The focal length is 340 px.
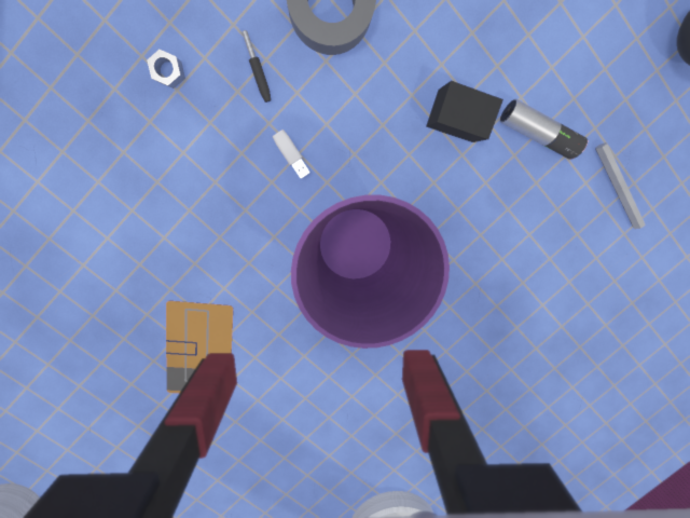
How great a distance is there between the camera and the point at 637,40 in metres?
0.261

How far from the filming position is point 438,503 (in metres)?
0.355

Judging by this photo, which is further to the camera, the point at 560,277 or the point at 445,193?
the point at 560,277

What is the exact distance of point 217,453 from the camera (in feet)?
1.055

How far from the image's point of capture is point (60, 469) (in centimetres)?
31.4

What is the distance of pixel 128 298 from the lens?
28.0cm

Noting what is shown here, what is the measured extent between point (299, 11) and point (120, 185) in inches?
7.01

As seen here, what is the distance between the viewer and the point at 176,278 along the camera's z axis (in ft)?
0.916

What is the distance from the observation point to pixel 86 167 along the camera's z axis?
25.4cm

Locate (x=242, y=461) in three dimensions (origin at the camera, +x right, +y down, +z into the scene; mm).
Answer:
(-97, 191, 325)

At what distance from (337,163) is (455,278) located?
13.9cm

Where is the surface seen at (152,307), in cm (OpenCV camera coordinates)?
(-15.8, 3.9, 28.3)

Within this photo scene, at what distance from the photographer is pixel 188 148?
0.256 meters

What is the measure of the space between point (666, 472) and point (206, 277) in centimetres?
51.0

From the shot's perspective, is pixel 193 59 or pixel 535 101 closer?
pixel 193 59

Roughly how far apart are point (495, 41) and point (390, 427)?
0.336m
